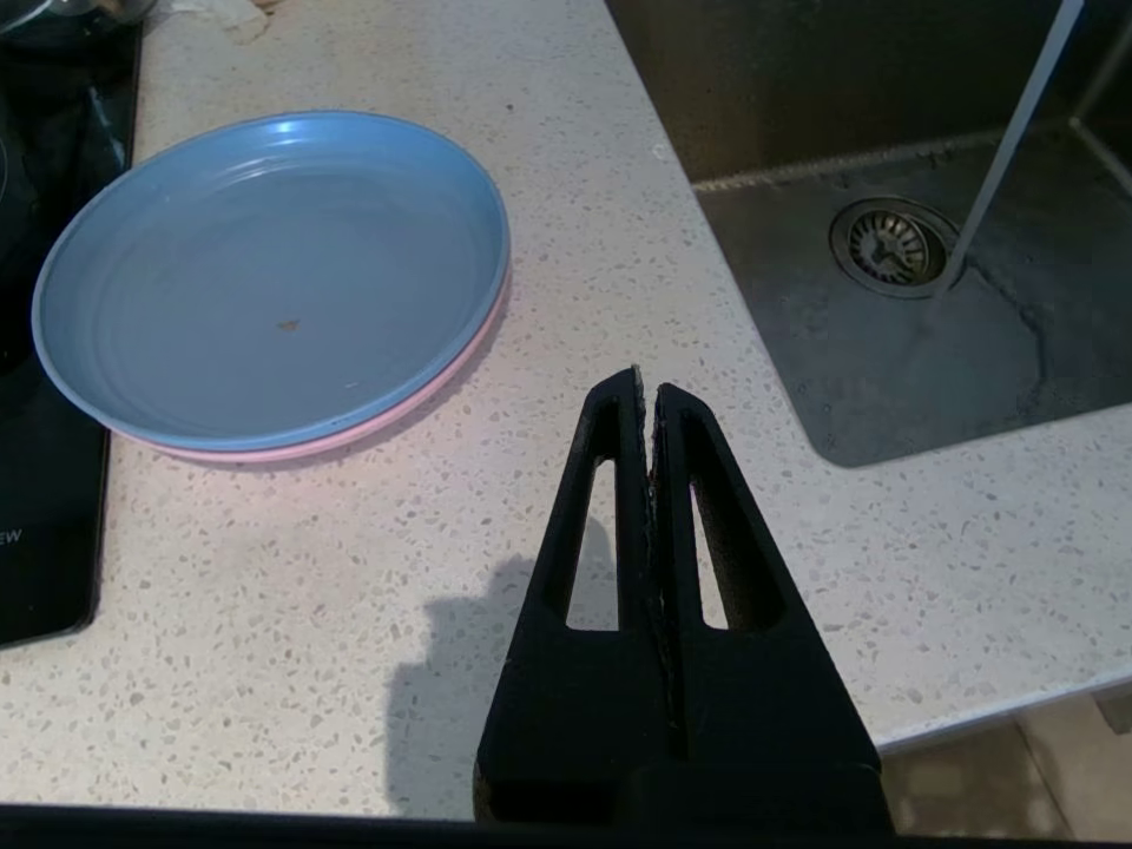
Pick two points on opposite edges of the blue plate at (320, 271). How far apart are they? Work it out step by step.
True size ≈ 18.9 cm
Opposite edges: (35, 339), (507, 227)
Apparent size = √((507 - 35)² + (339 - 227)²) = 485 px
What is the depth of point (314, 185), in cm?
37.3
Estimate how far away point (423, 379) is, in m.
0.284
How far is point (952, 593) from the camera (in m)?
0.278
